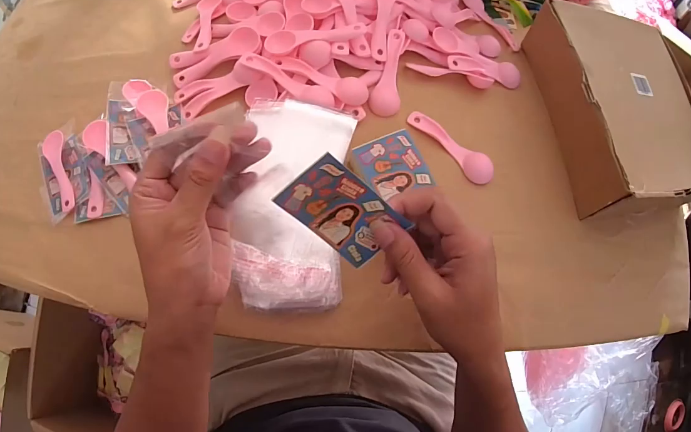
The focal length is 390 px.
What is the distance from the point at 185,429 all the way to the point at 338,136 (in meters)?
0.315

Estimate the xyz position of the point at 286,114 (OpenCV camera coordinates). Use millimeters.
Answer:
(-56, -100, 367)

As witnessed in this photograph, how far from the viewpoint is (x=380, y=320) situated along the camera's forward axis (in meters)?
0.365

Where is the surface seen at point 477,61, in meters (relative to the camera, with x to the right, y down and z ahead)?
(0.172, -0.188, 0.437)

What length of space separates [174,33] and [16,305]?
1.394 m

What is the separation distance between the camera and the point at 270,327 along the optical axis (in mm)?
336

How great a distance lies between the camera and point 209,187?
243 mm

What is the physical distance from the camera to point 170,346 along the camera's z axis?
0.829ft

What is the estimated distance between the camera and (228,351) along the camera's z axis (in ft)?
1.724

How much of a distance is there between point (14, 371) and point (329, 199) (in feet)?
3.038

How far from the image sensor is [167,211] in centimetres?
23.6

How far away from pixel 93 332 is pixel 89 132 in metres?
0.549

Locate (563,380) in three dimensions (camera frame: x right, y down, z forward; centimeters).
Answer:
(38.9, 27.5, 54.3)

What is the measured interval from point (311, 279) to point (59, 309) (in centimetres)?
64.8

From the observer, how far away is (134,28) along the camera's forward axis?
430 millimetres

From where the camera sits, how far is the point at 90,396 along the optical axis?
26.33 inches

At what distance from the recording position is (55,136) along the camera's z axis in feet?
1.180
